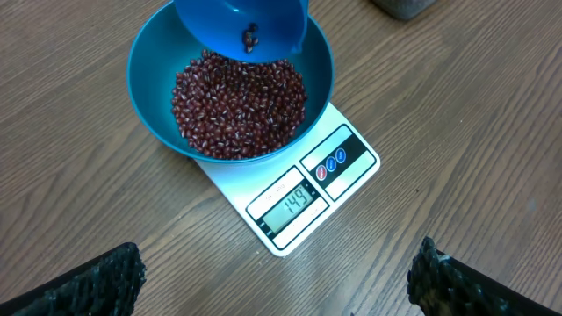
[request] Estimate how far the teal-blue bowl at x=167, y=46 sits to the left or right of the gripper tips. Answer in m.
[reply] 0.107 m to the left or so.
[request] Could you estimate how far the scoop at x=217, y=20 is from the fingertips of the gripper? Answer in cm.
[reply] 18.7 cm, roughly.
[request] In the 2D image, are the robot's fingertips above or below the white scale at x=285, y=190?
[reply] The robot's fingertips appear below the white scale at x=285, y=190 in the 2D image.
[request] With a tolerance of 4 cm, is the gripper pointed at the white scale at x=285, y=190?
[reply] no
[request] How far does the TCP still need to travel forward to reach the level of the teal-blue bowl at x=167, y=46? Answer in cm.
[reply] 21.3 cm forward.
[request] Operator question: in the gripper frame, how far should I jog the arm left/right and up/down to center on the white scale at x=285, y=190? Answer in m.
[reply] Move 0.004 m to the right and 0.083 m down.
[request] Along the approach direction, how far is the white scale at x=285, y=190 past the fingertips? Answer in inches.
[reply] 6.9 in or so.
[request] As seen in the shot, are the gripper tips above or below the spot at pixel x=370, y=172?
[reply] The gripper tips appear below the spot at pixel x=370, y=172 in the shot.
